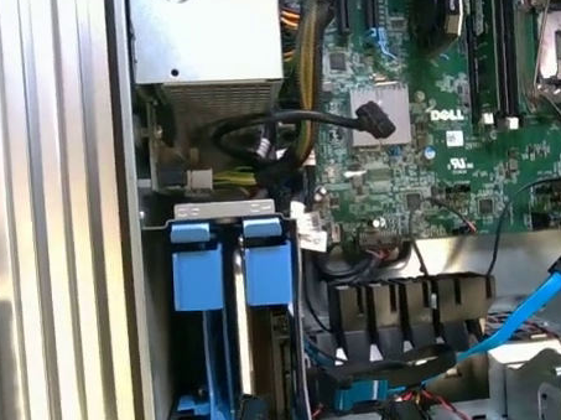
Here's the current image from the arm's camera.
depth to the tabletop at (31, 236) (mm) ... 364
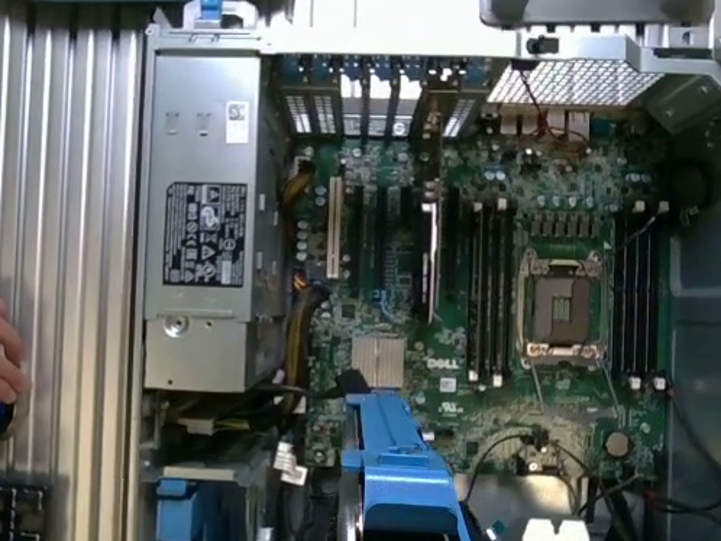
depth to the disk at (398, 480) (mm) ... 108
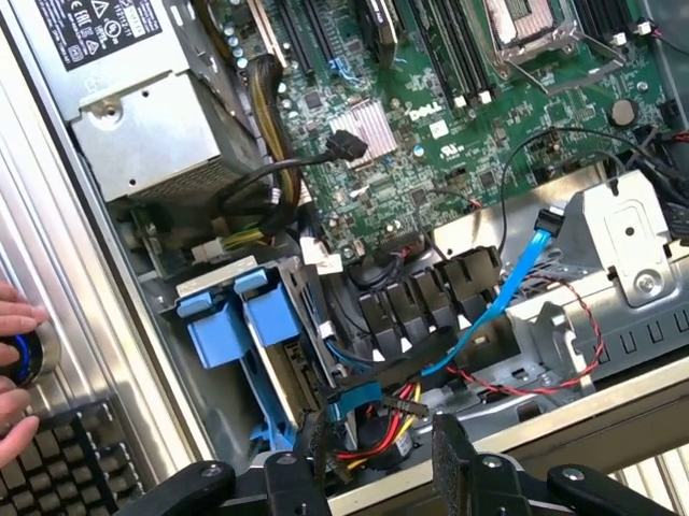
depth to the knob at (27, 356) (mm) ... 358
